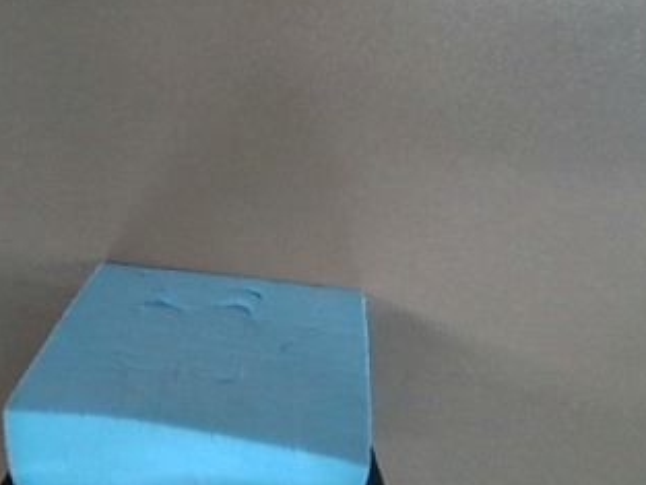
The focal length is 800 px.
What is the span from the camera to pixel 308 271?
0.177m

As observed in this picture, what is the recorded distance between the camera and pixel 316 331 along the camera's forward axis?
160 millimetres

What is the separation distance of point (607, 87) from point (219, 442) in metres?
0.101

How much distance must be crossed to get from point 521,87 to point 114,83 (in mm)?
82

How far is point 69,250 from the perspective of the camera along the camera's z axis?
0.176 metres

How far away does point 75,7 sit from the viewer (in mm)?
156

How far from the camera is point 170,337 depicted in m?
0.150

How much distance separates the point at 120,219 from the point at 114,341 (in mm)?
37

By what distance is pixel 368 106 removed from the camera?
0.533 ft

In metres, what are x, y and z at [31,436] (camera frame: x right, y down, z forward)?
(-0.046, 0.031, 0.125)

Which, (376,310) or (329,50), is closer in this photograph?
(329,50)

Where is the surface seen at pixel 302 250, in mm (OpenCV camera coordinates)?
(-5, 2, 175)

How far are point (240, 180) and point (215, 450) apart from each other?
0.063 metres

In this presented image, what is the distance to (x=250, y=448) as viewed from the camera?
125 millimetres

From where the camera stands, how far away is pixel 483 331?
18.2 centimetres

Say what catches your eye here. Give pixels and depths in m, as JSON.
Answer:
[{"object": "light blue block", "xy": [195, 415], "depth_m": 0.128}]
